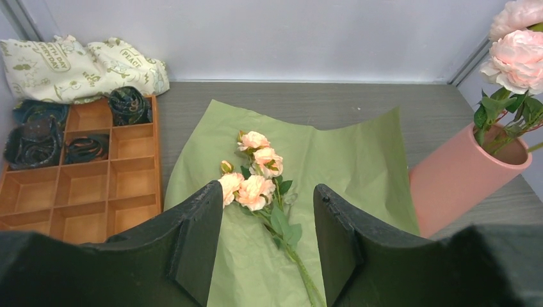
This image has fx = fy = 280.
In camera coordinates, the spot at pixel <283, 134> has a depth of 68.6 centimeters.
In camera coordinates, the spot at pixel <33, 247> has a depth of 3.5 centimeters.
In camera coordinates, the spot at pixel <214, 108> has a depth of 69.9 centimeters.
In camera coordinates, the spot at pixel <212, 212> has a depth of 12.2 centimeters.
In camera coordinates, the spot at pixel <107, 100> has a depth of 62.2 centimeters.
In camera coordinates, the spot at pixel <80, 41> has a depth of 63.4 centimeters.
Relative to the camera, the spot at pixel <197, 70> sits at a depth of 74.9 centimeters.
